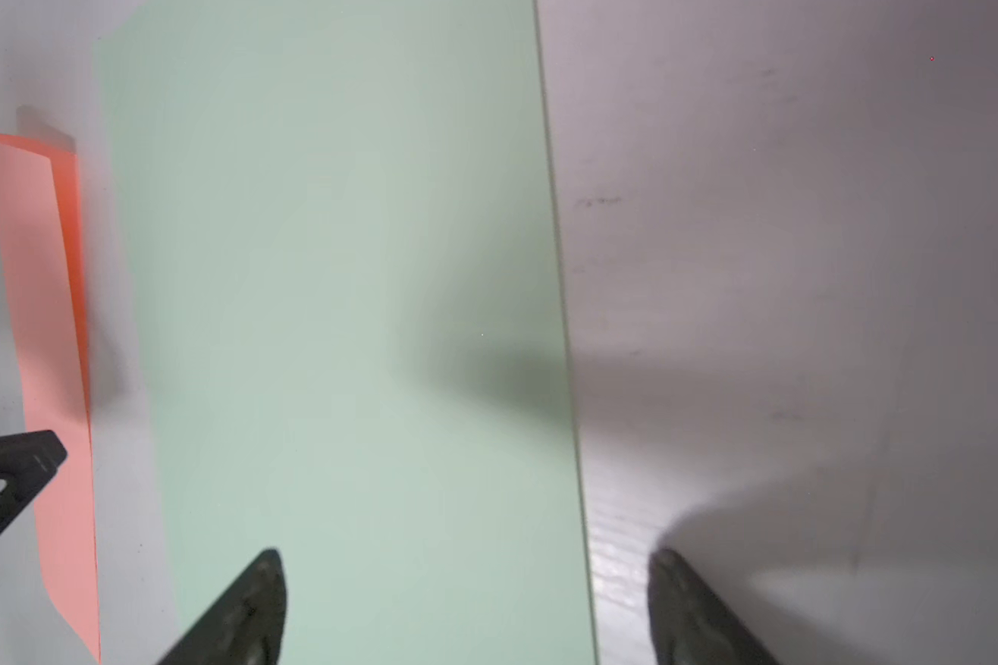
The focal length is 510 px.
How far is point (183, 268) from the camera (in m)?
0.20
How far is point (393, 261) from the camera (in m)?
0.13
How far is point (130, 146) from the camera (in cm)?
21.3
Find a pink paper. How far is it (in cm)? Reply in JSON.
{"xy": [20, 172], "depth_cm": 28.8}
